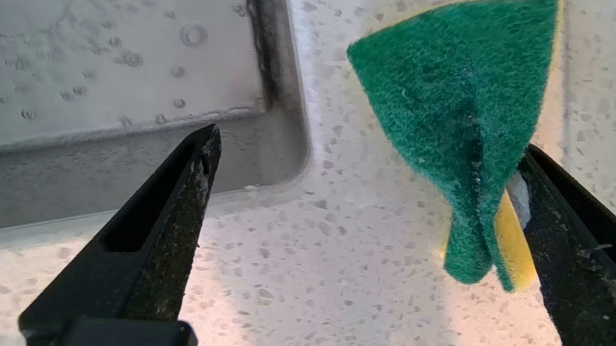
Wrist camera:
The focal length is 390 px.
farther of the surface at x=609, y=164 and the surface at x=433, y=318:
the surface at x=433, y=318
farther from lens, the surface at x=540, y=207 or the surface at x=399, y=251:
the surface at x=399, y=251
range the surface at x=67, y=242 to the surface at x=433, y=318:
15 cm
the surface at x=465, y=291 distance from lens:
16 cm
measured distance the surface at x=540, y=207 to the surface at x=399, y=251:
7 cm
